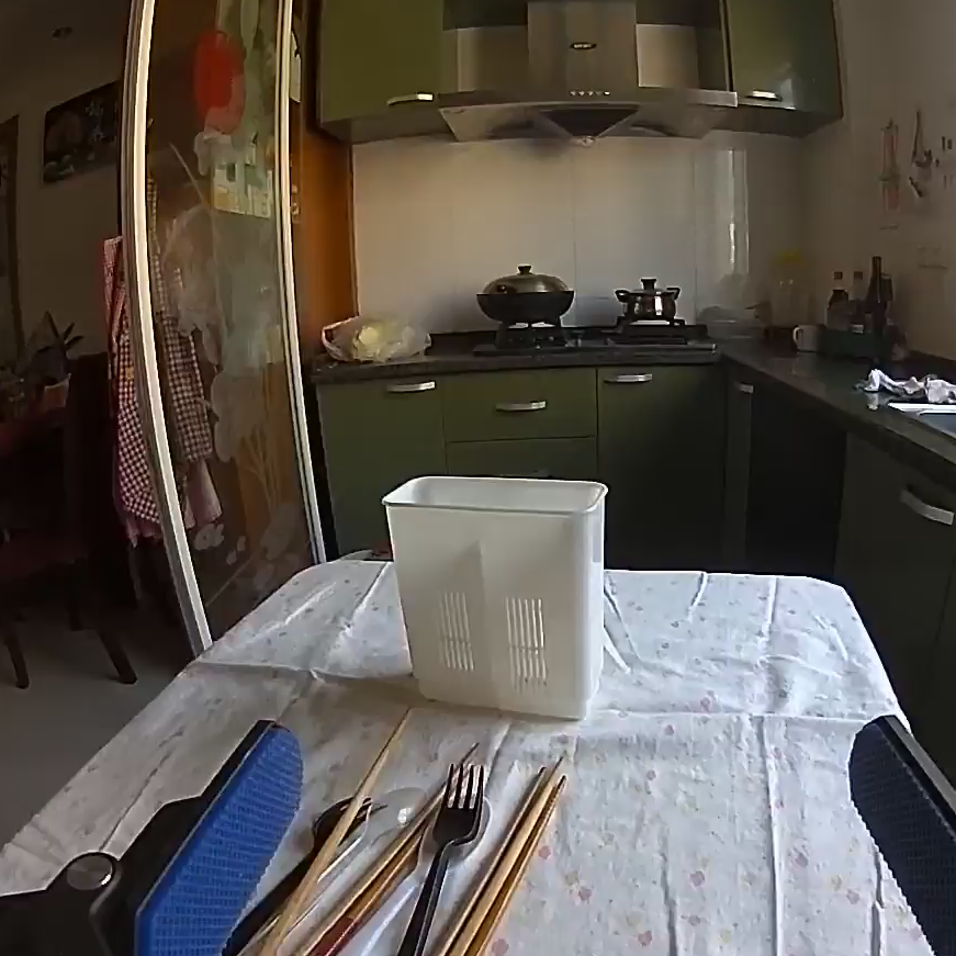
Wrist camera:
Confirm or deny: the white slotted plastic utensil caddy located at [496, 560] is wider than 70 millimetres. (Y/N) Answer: Y
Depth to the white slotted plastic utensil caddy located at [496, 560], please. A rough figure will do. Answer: 43 centimetres
